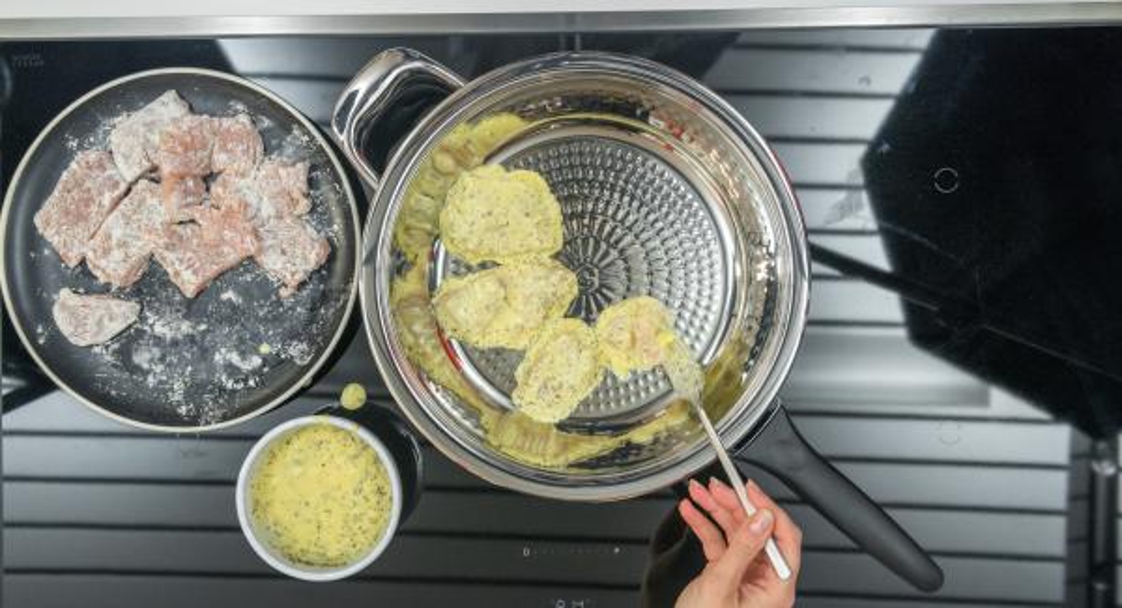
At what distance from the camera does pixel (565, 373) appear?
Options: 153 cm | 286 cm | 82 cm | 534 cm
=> 82 cm
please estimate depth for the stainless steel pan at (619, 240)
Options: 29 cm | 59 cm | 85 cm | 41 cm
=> 85 cm
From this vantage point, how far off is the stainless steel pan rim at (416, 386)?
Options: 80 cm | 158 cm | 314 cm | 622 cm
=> 80 cm
